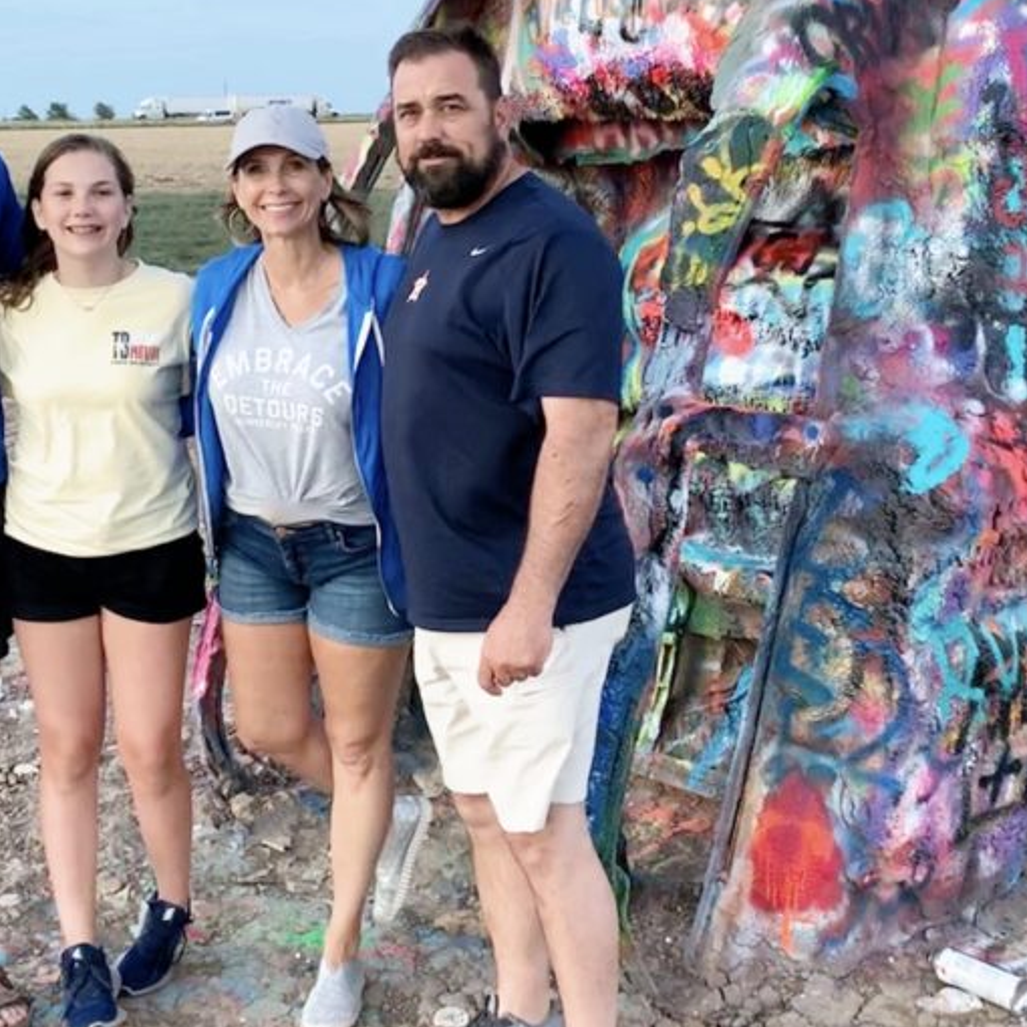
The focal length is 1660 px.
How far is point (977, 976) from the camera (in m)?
3.535
